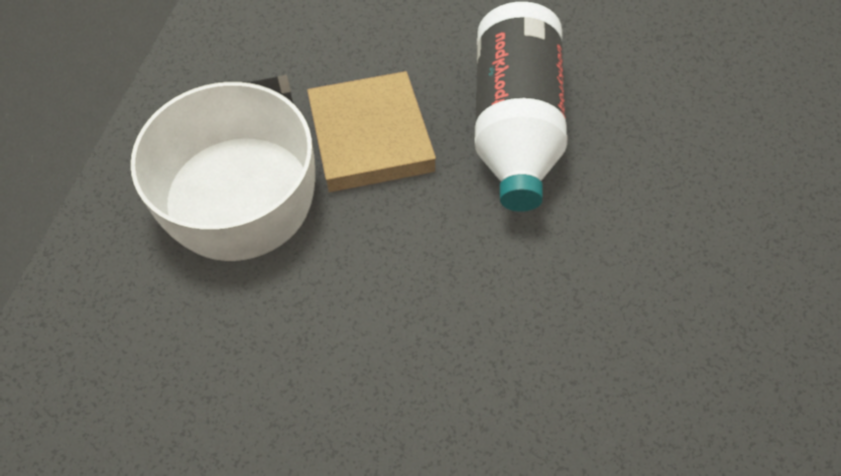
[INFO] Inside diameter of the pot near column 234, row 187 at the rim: 12.0 cm
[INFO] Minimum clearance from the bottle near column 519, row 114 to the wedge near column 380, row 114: 3.1 cm
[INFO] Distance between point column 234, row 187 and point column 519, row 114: 22.2 cm
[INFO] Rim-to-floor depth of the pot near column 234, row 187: 5.7 cm
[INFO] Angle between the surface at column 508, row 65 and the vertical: 69 deg
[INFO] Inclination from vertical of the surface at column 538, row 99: 74 deg
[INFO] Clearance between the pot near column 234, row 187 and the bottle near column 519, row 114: 11.9 cm
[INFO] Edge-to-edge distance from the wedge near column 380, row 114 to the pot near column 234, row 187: 0.8 cm
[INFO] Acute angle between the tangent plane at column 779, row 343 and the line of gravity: 90 deg
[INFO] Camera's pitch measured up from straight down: 29 deg
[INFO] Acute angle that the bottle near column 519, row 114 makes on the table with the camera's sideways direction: 87 deg
